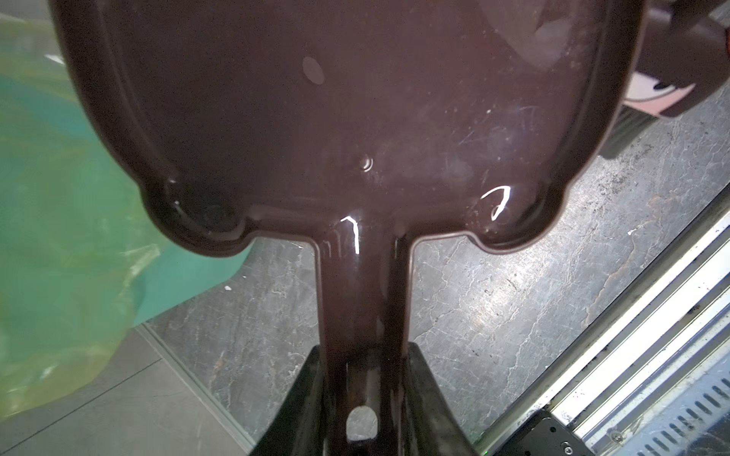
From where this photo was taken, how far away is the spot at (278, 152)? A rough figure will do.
The picture puts the spot at (278, 152) at a depth of 0.08 m.

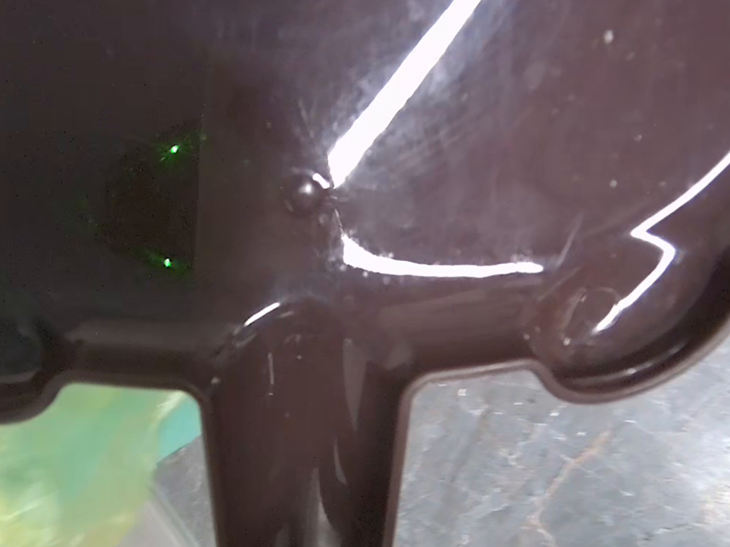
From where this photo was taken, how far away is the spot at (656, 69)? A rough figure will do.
The picture puts the spot at (656, 69) at a depth of 0.08 m.

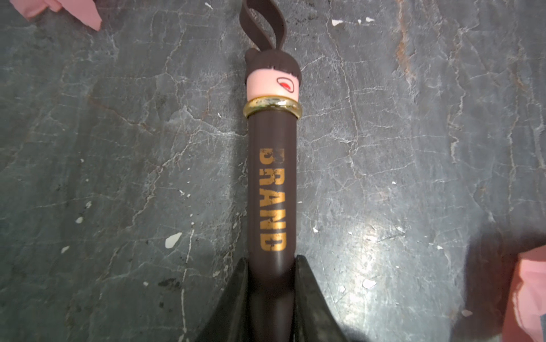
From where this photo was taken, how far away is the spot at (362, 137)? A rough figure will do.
The picture puts the spot at (362, 137) at a depth of 0.12 m.

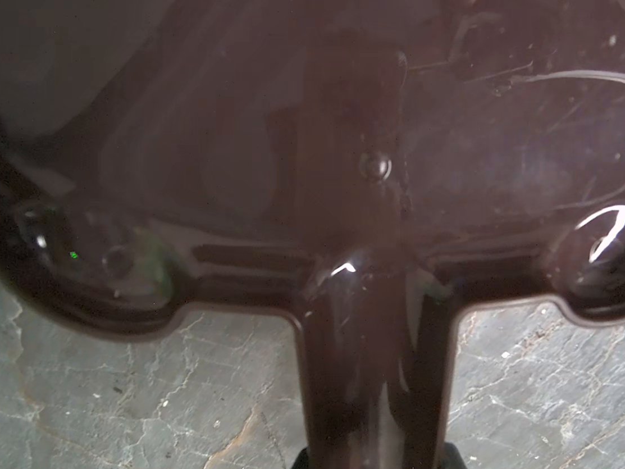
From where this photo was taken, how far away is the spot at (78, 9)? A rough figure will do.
The picture puts the spot at (78, 9) at a depth of 0.08 m.

